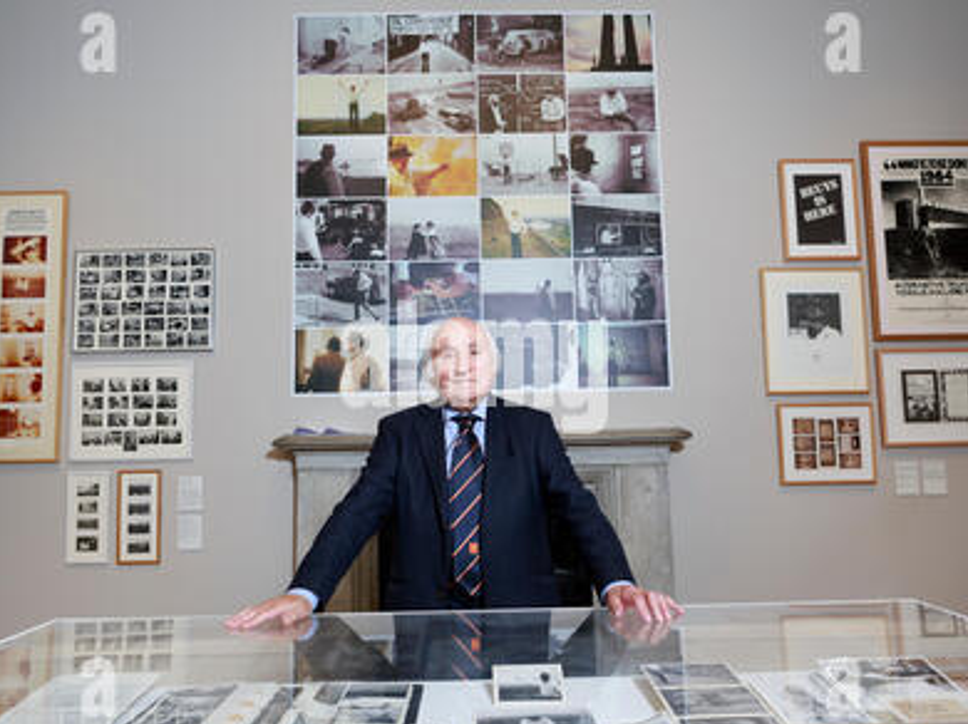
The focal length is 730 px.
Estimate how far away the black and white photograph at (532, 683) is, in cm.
87.8
